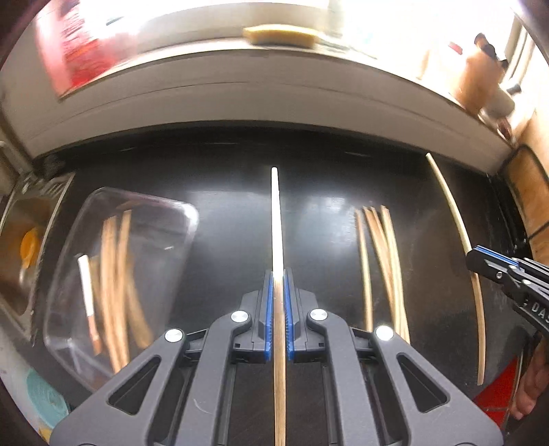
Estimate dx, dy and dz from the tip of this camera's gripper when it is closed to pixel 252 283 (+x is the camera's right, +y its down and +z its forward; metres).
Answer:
(-0.027, 0.038, 0.113)

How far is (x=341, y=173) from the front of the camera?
339 mm

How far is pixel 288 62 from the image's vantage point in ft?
0.781

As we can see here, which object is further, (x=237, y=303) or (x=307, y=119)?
(x=307, y=119)

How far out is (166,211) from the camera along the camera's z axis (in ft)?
0.804

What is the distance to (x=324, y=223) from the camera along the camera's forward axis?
28.9cm

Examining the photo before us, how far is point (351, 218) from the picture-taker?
0.973 feet

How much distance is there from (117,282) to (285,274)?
23.7cm

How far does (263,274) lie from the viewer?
0.821ft

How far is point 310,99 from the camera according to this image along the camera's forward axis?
0.293m

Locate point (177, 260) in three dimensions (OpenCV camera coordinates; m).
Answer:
(-0.126, 0.049, 0.248)

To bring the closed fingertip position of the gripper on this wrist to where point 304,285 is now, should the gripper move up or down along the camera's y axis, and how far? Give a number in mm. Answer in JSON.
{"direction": "down", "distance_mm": 41}

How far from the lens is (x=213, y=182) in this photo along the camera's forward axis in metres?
0.311

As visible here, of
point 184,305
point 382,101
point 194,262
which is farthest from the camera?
point 382,101

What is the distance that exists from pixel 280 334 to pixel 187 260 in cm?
18.4

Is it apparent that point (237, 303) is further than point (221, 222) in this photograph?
No

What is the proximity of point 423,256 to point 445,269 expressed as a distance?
0.190 feet

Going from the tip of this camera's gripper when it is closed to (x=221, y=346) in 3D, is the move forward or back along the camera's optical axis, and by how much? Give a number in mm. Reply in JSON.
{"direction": "back", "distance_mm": 69}

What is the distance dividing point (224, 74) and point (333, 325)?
332 millimetres

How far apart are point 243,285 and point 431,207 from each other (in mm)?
365

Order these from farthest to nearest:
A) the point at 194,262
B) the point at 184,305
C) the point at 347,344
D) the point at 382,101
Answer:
1. the point at 382,101
2. the point at 194,262
3. the point at 184,305
4. the point at 347,344

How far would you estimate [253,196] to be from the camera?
303 millimetres

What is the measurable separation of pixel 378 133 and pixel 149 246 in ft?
1.411

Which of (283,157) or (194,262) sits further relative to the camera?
(283,157)

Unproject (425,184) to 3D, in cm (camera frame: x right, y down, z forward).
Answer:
(31.3, -7.9, 35.0)

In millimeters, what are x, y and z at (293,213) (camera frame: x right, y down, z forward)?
(25, -13, 294)

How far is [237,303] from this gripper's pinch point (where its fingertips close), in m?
0.124
